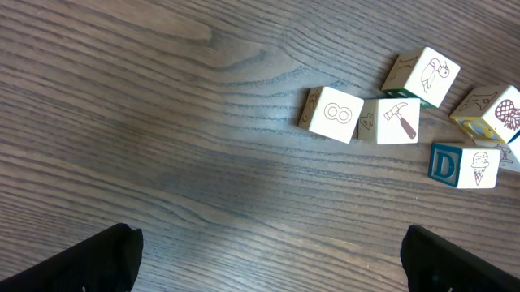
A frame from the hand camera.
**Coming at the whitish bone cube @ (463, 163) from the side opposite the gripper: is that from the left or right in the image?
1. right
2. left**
1

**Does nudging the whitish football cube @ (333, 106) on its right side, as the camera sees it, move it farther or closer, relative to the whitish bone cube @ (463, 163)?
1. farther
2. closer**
1

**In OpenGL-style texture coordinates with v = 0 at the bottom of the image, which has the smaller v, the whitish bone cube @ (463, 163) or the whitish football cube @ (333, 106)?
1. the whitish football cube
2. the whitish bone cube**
2

